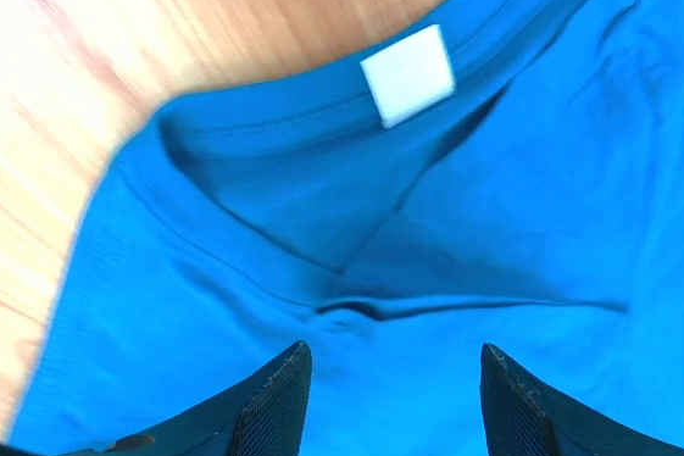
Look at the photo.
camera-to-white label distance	14.8 centimetres.
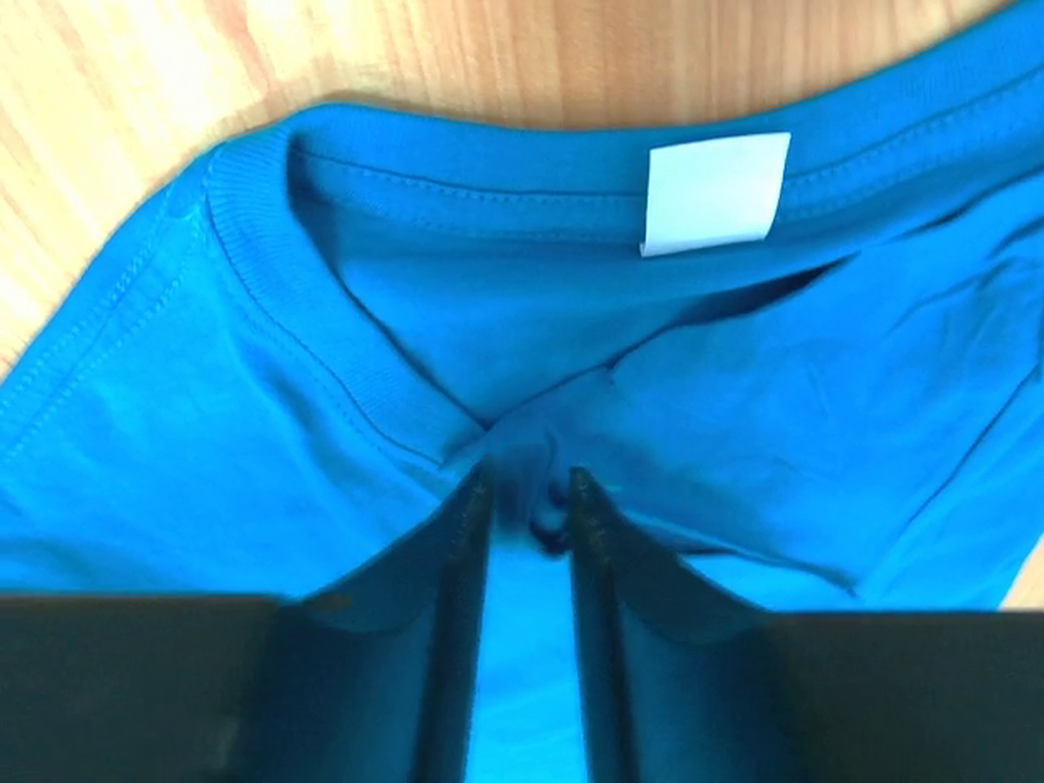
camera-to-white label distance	11.9 centimetres.
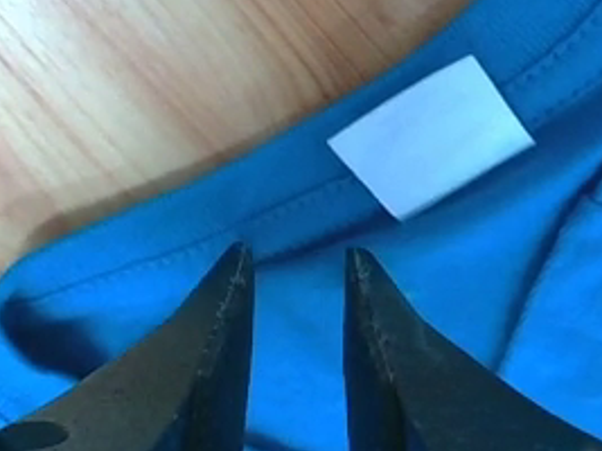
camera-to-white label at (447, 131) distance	13.8 centimetres.
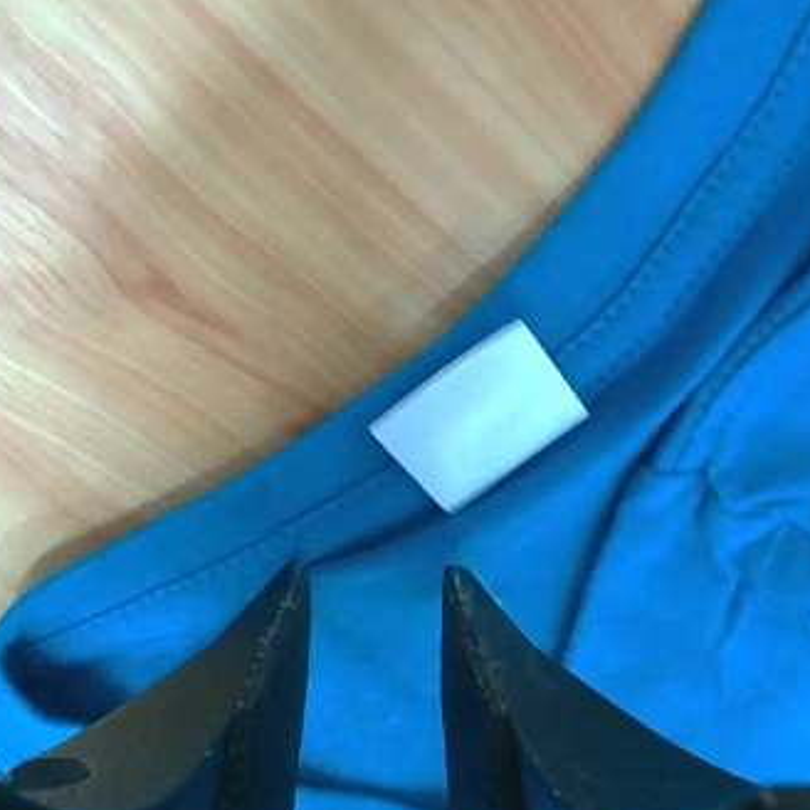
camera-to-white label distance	13.7 centimetres.
